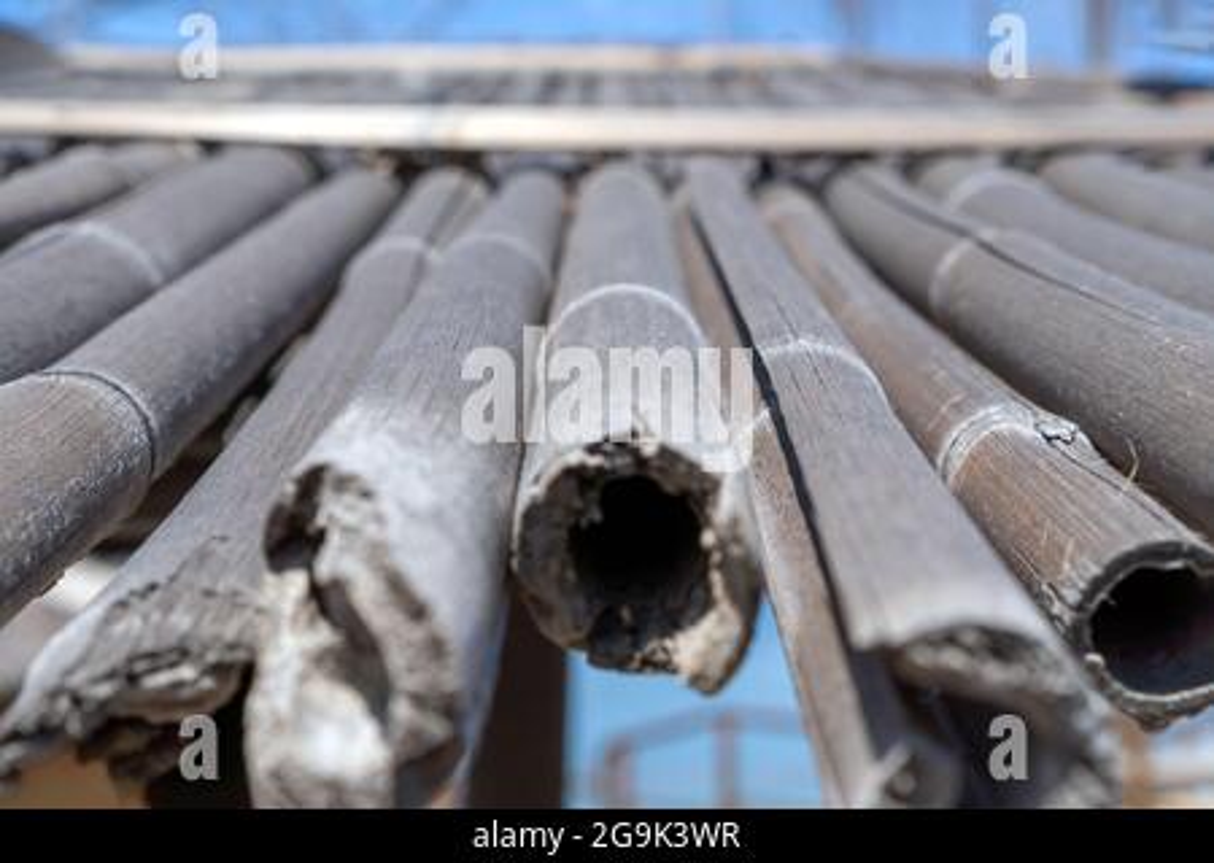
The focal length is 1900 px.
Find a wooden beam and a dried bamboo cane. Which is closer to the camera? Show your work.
Wooden beam: at (459, 60), depth ≈ 184.5 cm
Dried bamboo cane: at (902, 532), depth ≈ 47.4 cm
Comparison: 47.4 < 184.5
Closer to the camera: dried bamboo cane
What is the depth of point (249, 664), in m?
0.496
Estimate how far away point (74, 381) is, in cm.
62.9
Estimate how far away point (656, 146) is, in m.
1.083
